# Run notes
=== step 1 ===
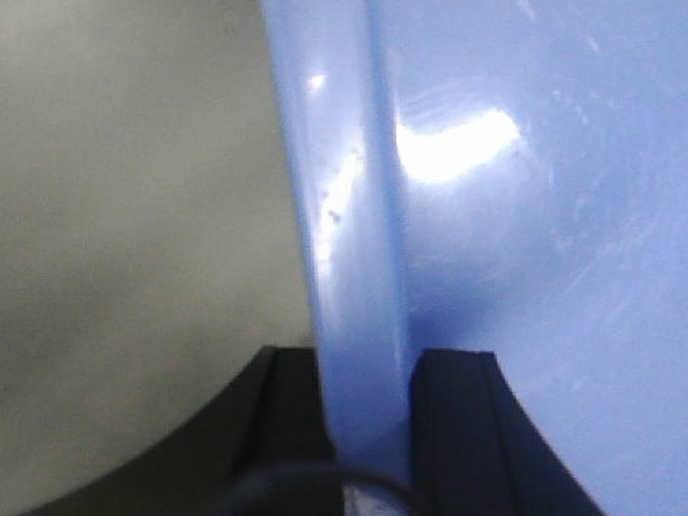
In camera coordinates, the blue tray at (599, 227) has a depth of 139 millimetres.
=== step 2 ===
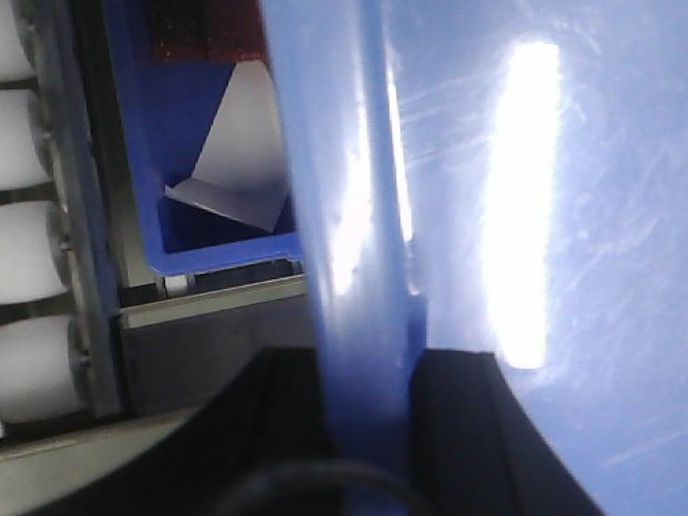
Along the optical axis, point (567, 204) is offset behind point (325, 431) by 46 millimetres.
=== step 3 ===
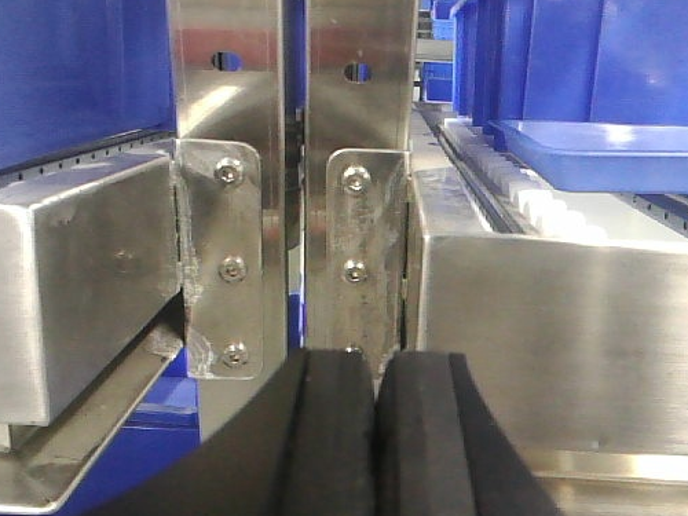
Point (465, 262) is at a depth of 206 millimetres.
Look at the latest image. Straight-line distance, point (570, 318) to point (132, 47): 460 millimetres.
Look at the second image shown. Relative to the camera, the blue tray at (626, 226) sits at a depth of 140 millimetres.
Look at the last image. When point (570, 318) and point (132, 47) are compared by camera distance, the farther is point (132, 47).
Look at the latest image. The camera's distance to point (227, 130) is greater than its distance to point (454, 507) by 227 millimetres.
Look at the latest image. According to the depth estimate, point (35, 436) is 233 millimetres from the camera.
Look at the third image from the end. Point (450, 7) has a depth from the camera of 123 millimetres.
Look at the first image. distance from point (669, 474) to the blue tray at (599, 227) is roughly 66 millimetres
